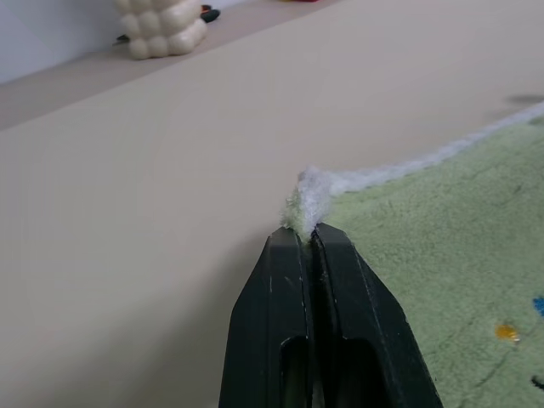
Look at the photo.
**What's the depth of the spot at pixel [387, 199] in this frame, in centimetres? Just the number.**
12.1

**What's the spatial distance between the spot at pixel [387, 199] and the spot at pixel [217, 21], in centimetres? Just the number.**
49.0

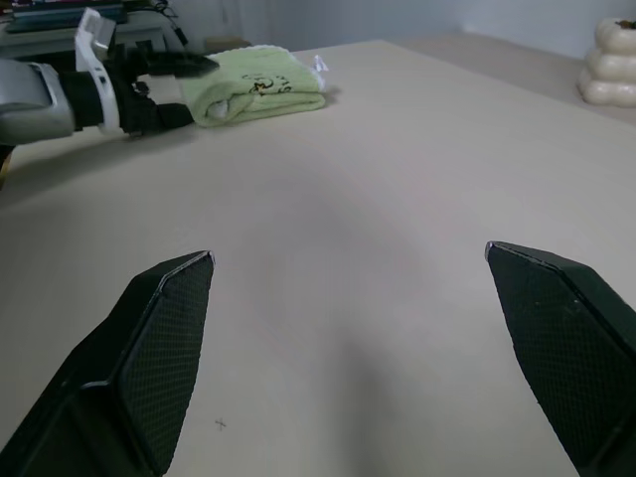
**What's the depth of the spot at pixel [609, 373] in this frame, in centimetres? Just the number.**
6.1

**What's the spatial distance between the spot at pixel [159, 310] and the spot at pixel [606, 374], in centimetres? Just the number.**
7.4

